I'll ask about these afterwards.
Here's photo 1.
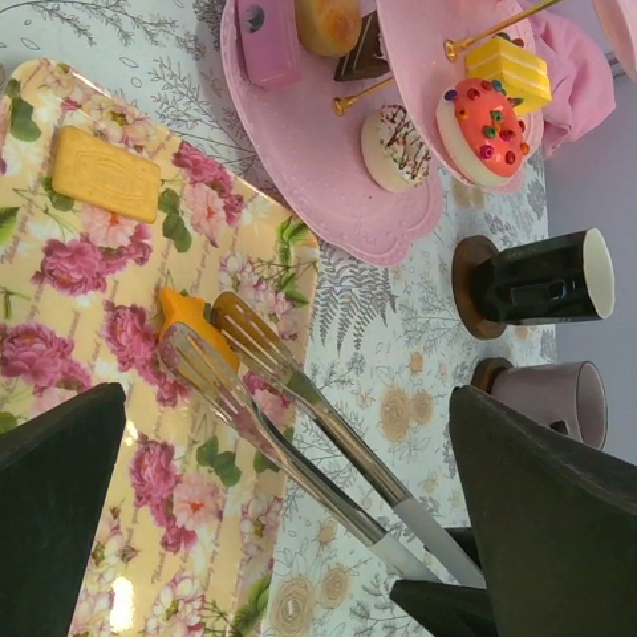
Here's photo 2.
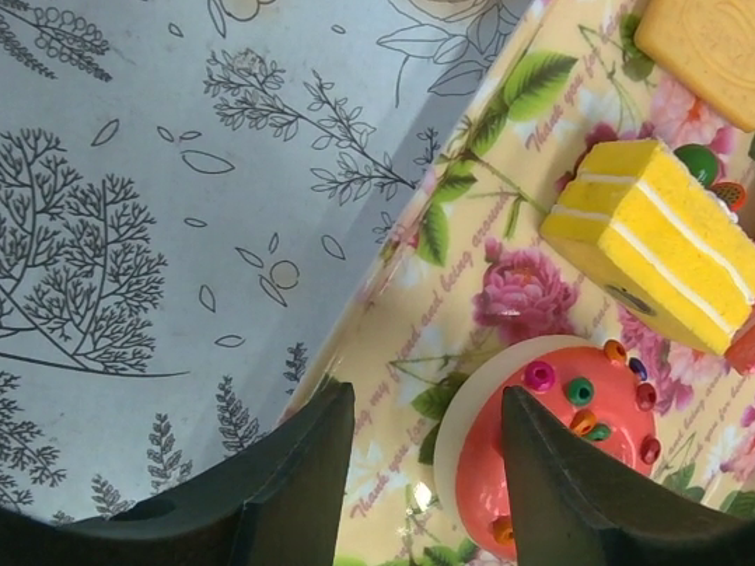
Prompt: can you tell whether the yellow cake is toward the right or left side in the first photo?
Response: Right.

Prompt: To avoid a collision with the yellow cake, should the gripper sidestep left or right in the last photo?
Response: Left.

